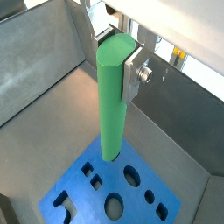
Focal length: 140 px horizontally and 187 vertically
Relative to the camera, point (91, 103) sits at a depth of 48.4 centimetres.
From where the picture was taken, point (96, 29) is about 12.1 centimetres away.
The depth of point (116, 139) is 18.2 centimetres.
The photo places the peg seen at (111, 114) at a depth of 14.7 centimetres.
